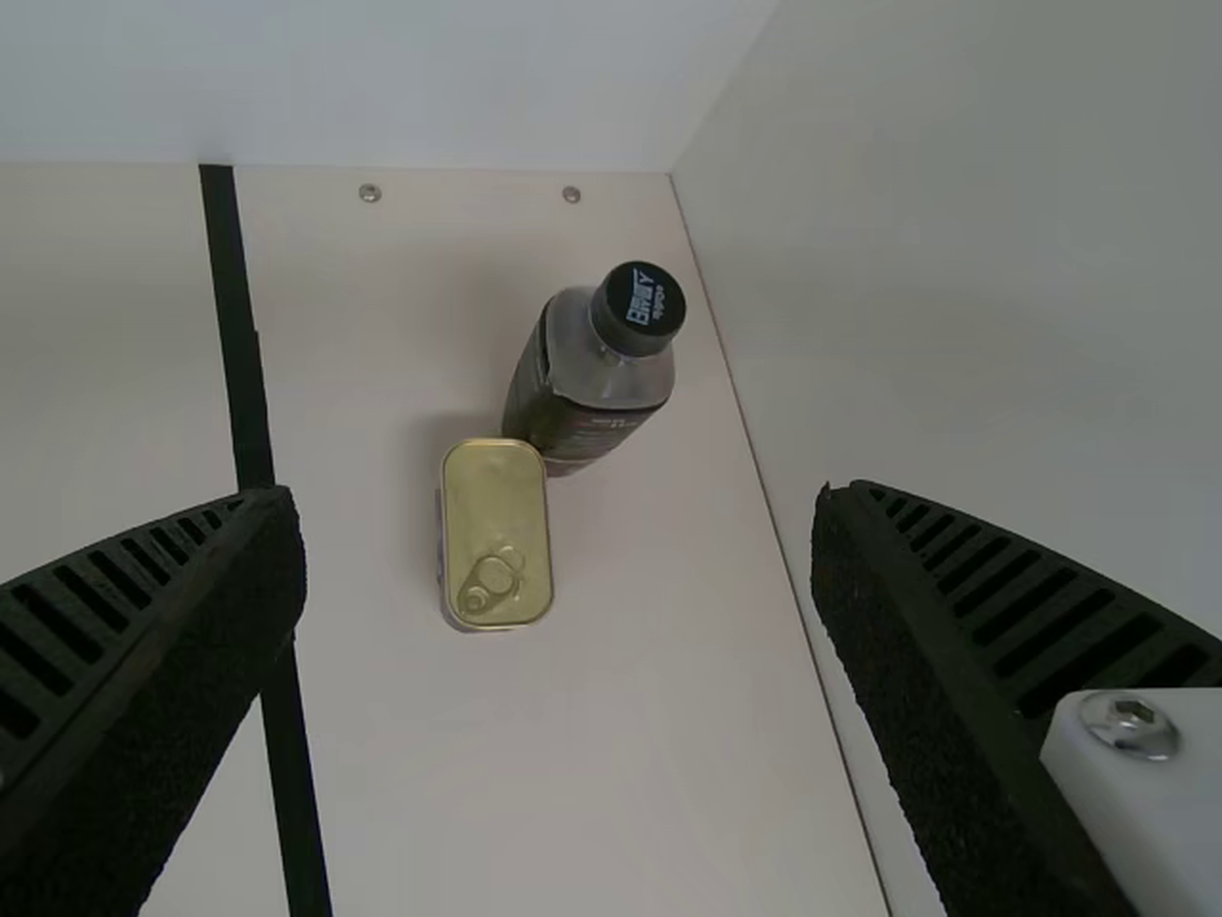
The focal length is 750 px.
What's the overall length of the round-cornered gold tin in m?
0.100 metres
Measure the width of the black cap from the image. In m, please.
0.037 metres
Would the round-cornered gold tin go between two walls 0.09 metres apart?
yes
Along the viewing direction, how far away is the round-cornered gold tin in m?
0.398 metres
